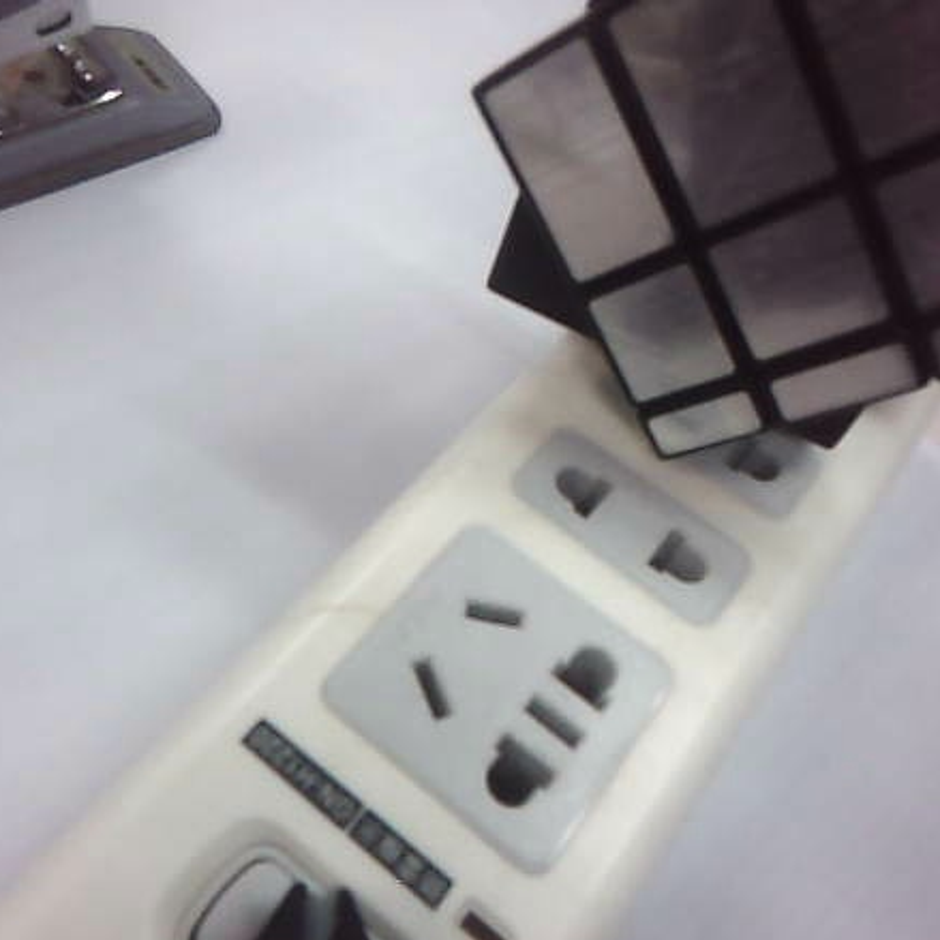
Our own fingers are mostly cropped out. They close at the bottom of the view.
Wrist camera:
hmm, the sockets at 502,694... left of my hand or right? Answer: right
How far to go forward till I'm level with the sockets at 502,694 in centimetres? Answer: 3.2
